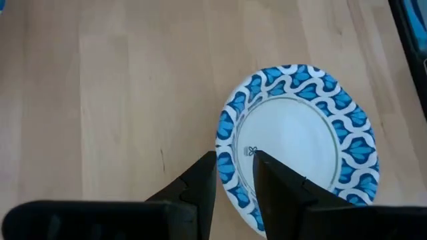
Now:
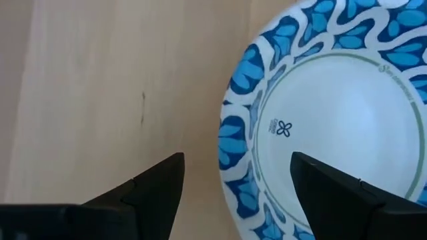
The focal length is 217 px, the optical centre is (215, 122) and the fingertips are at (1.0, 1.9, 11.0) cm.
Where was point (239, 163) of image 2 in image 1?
[232, 178]
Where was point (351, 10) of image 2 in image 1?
[270, 79]
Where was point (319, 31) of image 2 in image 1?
[257, 92]
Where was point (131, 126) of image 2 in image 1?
[157, 173]
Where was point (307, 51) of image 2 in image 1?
[254, 102]
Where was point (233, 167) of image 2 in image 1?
[230, 180]
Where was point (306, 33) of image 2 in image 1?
[250, 96]
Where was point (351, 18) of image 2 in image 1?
[272, 82]
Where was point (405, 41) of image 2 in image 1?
[305, 86]
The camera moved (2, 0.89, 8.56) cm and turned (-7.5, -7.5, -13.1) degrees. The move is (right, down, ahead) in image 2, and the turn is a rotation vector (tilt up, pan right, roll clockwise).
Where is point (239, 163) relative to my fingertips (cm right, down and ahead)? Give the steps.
In image 1: (232, 178)
Lens distortion: small, but the point shifts too little to triangulate reliably
Depth ≈ 10.7 cm
Right of the camera = (x − centre x) × depth / focal length = (239 − 215) × 10.7 / 217 = 1.2 cm
Down from the camera = (y − centre y) × depth / focal length = (163 − 122) × 10.7 / 217 = 2.0 cm
From the fingertips = (right, down, depth) − fingertips = (1.2, 2.0, 10.7) − (1.0, 1.9, 11.0) = (0.2, 0.1, -0.3) cm
Between the fingers? yes
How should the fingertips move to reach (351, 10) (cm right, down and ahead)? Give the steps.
In image 1: (270, 79)
Lens distortion: small
With the camera's turn undone = (270, 79) rotated by (7.5, 7.5, 13.1) degrees = (316, 64)
Shift in y = 64 − 10 = 54 px
Pixels from centre = 64 − 122 = -58 px
Depth = (focal length × move down − pixels from centre × move ahead) / shift = (217 × 0.89 − (-58) × 8.56) / 54 = (193.13 − (-496.48)) / 54 = 689.61 / 54 = 12.8 cm
Right of the camera = (x − centre x) × depth / focal length = (351 − 215) × 12.8 / 217 = 8.0 cm
Down from the camera = (y − centre y) × depth / focal length = (10 − 122) × 12.8 / 217 = -6.6 cm
From the fingertips = (right, down, depth) − fingertips = (8.0, -6.6, 12.8) − (1.0, 1.9, 11.0) = (7.0, -8.5, 1.8) cm
Between the fingers? no
